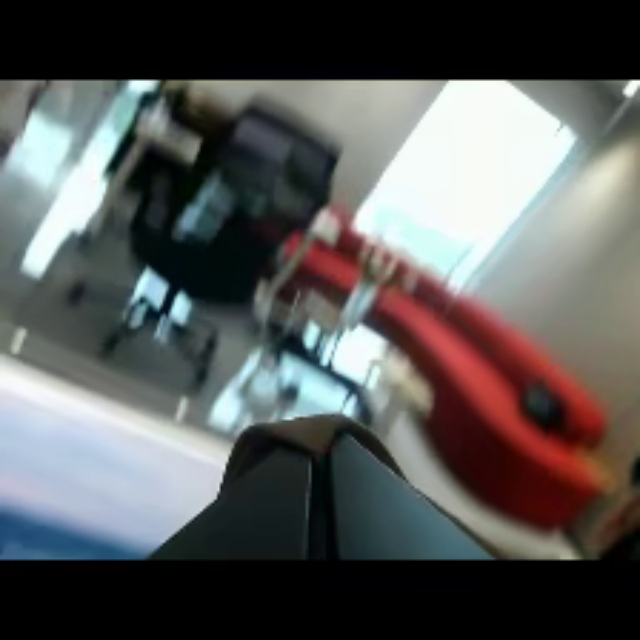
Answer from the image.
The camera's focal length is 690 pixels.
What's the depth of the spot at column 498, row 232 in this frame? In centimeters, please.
350.8 cm.

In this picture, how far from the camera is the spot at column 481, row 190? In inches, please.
134.1 in.

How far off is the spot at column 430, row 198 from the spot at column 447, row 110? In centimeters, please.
42.2 cm.

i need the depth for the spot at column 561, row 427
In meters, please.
2.702 m.

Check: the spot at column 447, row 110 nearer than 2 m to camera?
Nope.

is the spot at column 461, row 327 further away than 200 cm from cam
Yep.

